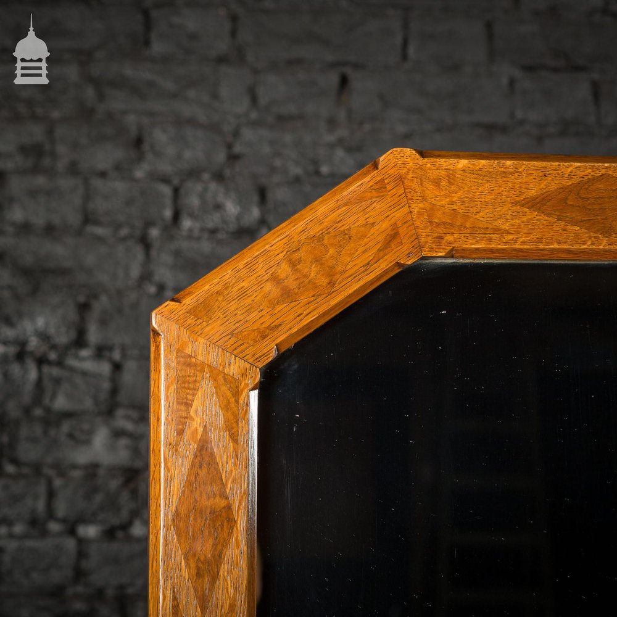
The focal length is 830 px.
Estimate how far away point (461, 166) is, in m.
0.526
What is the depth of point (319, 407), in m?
0.533
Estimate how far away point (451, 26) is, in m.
1.110
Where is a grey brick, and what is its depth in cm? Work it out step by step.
Location: (321, 37)
Edges: (239, 36), (401, 38)
Size in the image = sqrt((401 - 239)^2 + (38 - 36)^2) = 162 px
Real size ≈ 21.6 cm
Depth = focal length * real size / size in the image = 830 * 21.6 / 162 = 110.7 cm
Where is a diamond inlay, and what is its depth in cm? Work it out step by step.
Location: (204, 521)
Edges: (202, 614), (204, 427)
Size in the image = sqrt((204 - 202)^2 + (614 - 427)^2) = 187 px
Real size ≈ 11.7 cm
Depth = focal length * real size / size in the image = 830 * 11.7 / 187 = 51.9 cm
